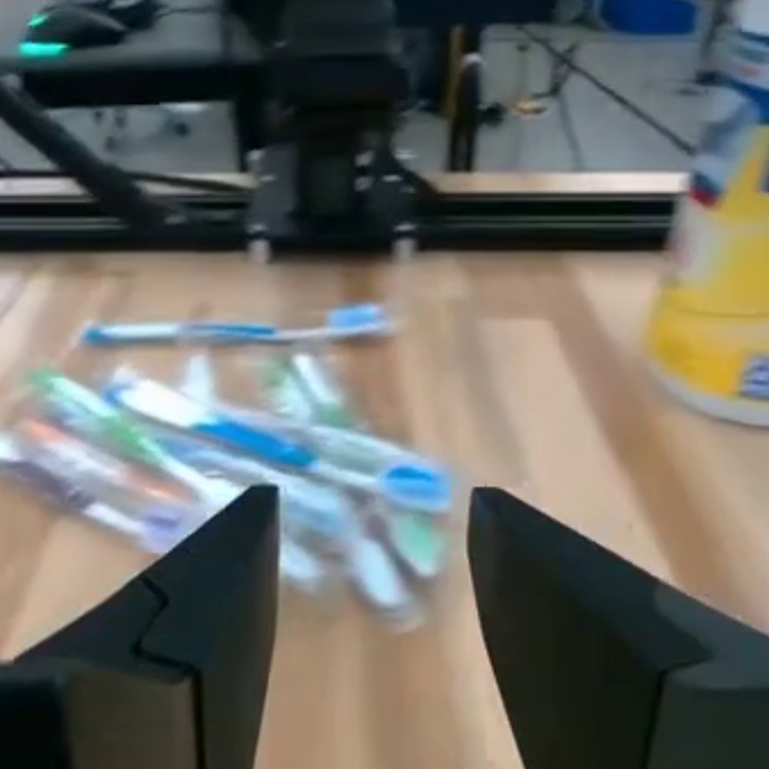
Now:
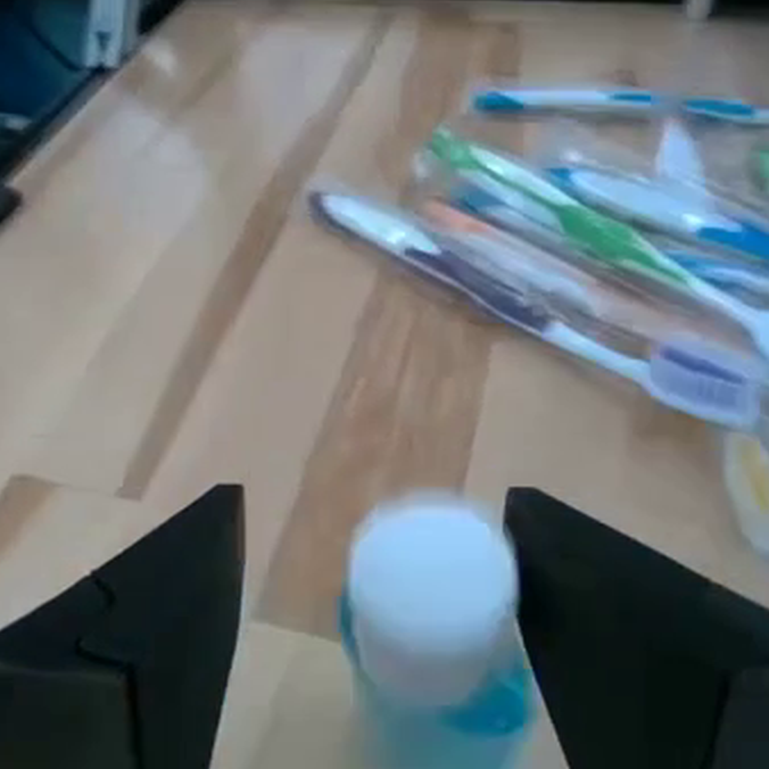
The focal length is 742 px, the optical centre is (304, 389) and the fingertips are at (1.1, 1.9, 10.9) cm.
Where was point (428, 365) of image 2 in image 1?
out of view
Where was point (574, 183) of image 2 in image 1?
[119, 398]
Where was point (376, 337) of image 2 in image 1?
out of view
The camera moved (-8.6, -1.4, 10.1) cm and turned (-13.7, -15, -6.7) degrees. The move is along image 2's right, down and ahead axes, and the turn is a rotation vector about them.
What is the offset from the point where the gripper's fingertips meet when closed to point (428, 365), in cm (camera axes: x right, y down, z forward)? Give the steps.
Match in image 1: out of view, so can't triangulate
Depth ≈ 24.2 cm
Right of the camera = (x − centre x) × depth ÷ focal length = (428 − 304) × 24.2 ÷ 742 = 4.0 cm
Down from the camera = (y − centre y) × depth ÷ focal length = (365 − 389) × 24.2 ÷ 742 = -0.8 cm
Offset = (right, down, depth) − fingertips = (4.0, -0.8, 24.2) − (1.1, 1.9, 10.9) = (2.9, -2.7, 13.3) cm
Is that point where the fingertips would close? no
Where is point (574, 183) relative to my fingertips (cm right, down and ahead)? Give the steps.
Match in image 1: (119, 398)
Lens distortion: small
With the camera's turn undone = (119, 398) rotated by (13.7, 15, 6.7) degrees = (326, 209)
Parallax in x = 326 − 574 = -248 px
Pixels from centre = 326 − 304 = 22 px
Depth = (focal length × move right − pixels from centre × move ahead) ÷ parallax = (742 × (-8.6) − 22 × 10.1) ÷ (-248) = (-6381.2 − 222.2) ÷ (-248) = -6603.4 ÷ (-248) = 26.6 cm
Right of the camera = (x − centre x) × depth ÷ focal length = (574 − 304) × 26.6 ÷ 742 = 9.7 cm
Down from the camera = (y − centre y) × depth ÷ focal length = (183 − 389) × 26.6 ÷ 742 = -7.4 cm
Offset = (right, down, depth) − fingertips = (9.7, -7.4, 26.6) − (1.1, 1.9, 10.9) = (8.6, -9.3, 15.7) cm
Is that point where the fingertips would close? no
